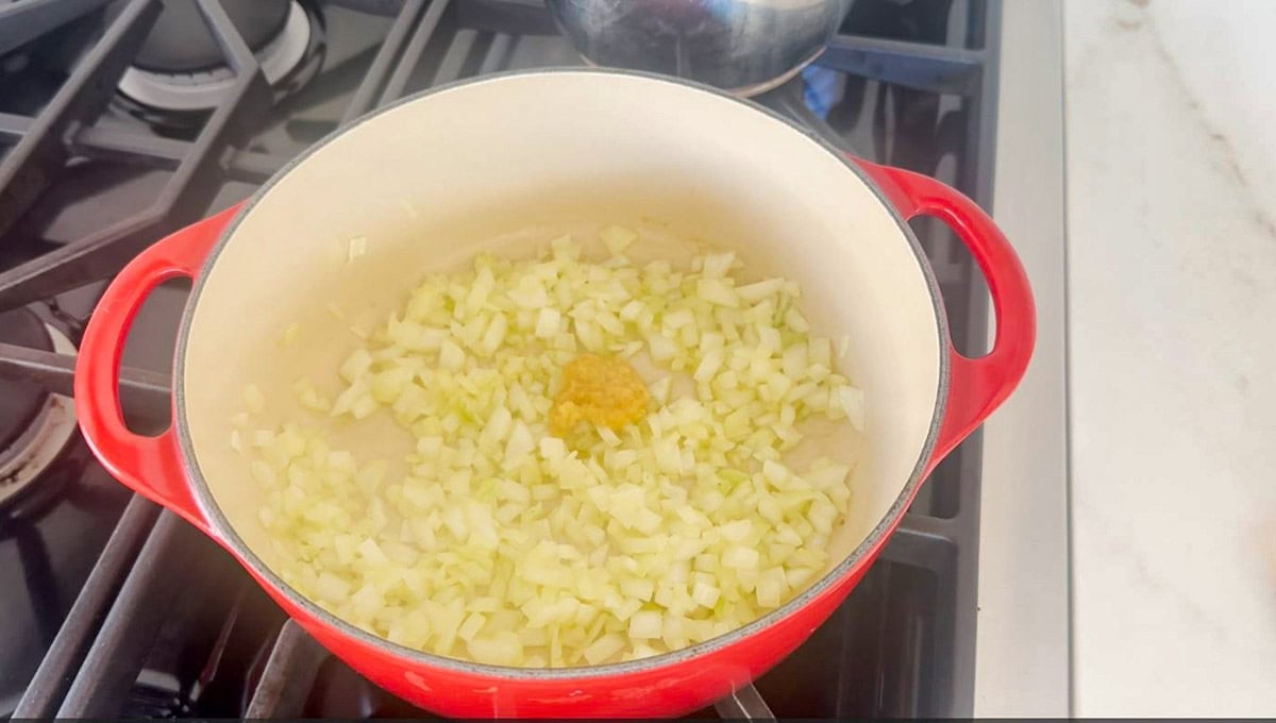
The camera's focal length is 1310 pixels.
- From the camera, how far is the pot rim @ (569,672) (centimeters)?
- around 36.8 centimeters
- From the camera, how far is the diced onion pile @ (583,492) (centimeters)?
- around 49.2 centimeters
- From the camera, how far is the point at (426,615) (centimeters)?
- around 45.3 centimeters
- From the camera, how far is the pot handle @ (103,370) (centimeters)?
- around 41.8 centimeters
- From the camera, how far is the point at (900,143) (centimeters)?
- around 57.5 centimeters
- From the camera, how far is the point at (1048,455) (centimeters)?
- around 42.7 centimeters
